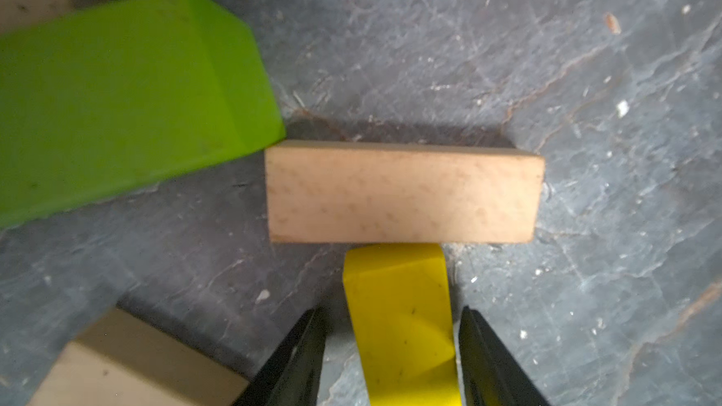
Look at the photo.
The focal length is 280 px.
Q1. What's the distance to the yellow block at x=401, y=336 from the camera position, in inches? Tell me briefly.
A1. Roughly 3.1 inches from the viewpoint.

